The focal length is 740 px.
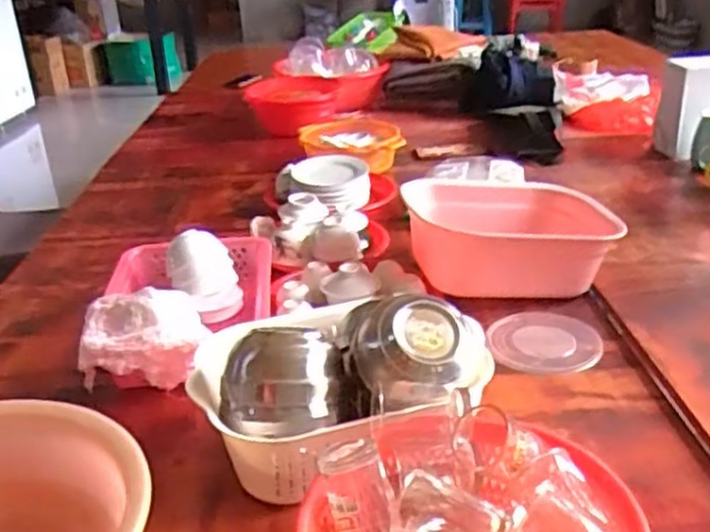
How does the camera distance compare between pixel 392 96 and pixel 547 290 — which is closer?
pixel 547 290

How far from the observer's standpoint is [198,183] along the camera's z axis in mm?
1731

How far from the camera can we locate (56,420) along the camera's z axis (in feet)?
2.294

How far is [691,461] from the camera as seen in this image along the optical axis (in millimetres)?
732

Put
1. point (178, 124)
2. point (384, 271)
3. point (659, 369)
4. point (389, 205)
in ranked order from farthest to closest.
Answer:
point (178, 124)
point (389, 205)
point (384, 271)
point (659, 369)

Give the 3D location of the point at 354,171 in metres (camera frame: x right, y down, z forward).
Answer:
(-0.001, -0.190, 1.480)

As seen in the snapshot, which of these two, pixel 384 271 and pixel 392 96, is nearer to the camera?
pixel 384 271

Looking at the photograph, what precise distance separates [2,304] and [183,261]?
337 mm

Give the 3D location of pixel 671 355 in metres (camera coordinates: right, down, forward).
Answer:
(0.384, 0.108, 0.888)

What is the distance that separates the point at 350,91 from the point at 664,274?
1.198 metres

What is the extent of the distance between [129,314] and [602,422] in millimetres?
564

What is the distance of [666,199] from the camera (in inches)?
56.51

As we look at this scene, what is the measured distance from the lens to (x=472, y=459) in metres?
0.646

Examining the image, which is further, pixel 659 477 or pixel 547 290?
pixel 547 290

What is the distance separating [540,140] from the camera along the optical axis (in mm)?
1785

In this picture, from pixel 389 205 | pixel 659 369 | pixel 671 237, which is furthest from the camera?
pixel 389 205

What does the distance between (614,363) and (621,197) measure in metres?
0.573

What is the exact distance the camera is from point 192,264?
1.058m

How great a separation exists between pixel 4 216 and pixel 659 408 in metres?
1.893

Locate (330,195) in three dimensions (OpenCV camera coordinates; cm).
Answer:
(-4.6, -13.4, 140.6)

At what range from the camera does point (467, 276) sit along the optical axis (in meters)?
1.018

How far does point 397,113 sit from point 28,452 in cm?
164.8

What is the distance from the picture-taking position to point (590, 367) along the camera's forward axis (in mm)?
910
